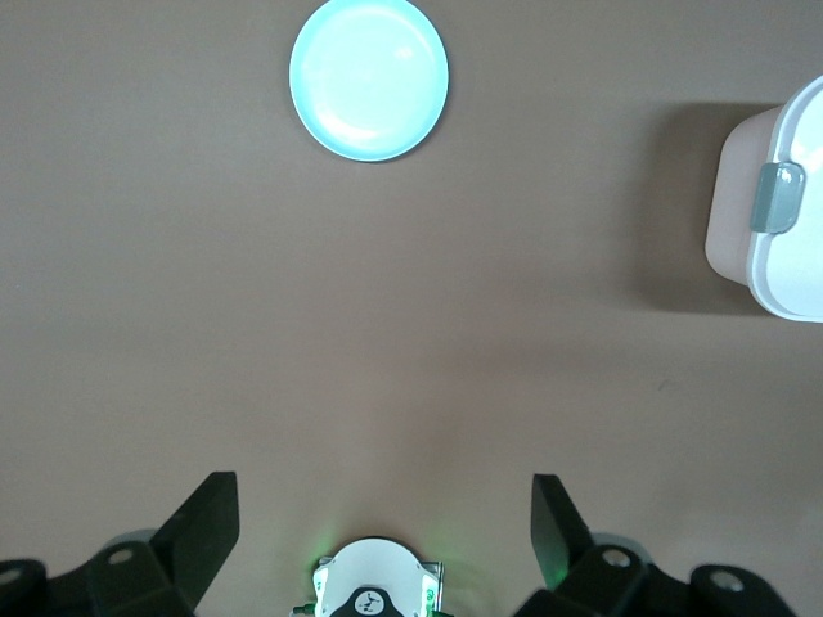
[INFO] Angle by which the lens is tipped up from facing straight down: 13 deg
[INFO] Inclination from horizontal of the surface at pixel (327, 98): 4 deg
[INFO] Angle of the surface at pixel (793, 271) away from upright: 88 deg
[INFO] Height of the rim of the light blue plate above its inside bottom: 1cm
